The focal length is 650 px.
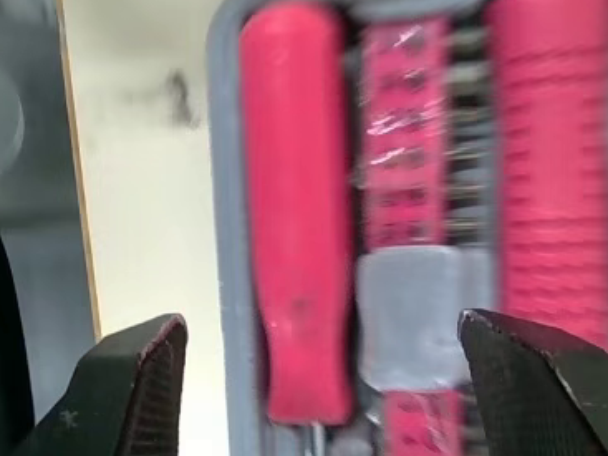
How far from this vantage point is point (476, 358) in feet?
0.37

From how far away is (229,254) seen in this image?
151 millimetres

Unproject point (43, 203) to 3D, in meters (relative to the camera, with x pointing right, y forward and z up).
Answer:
(-0.115, 0.281, 0.011)

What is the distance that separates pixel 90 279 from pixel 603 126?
0.14 m

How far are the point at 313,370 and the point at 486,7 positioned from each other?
8.5 centimetres

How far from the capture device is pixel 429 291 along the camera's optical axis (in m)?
0.14

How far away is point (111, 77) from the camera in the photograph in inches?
6.91

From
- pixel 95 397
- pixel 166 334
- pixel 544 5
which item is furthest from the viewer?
pixel 544 5

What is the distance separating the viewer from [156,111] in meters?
0.17

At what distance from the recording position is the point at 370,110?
0.476 ft

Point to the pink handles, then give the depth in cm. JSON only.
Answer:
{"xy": [297, 214], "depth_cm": 14.4}

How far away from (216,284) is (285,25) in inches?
2.72

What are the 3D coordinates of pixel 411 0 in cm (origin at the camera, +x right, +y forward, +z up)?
(2.2, 14.0, 4.7)

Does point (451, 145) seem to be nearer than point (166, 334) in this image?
No

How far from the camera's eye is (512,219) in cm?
13.8

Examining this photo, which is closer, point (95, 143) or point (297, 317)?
point (297, 317)

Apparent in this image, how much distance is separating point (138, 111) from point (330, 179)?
6.2cm

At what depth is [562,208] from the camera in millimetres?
134
